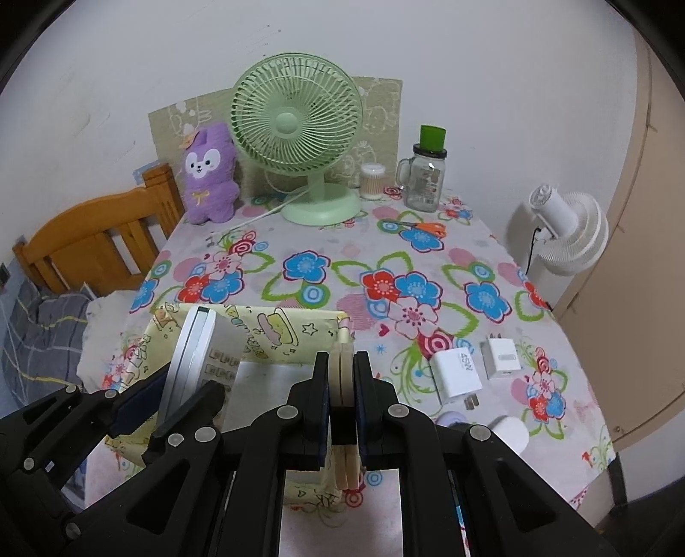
distance from camera to the spot at [486, 390] (cm):
25.9
spatial distance the spot at [384, 405] to the spot at [383, 86] (cm):
61.9
measured distance the spot at [518, 411] to the spot at [481, 485] (cm):
27.3
lens-to-spot at [483, 402] distance (cm):
25.0
estimated depth of the spot at [518, 411] (cm):
23.5
lens-to-spot at [384, 405] distance (cm):
8.4
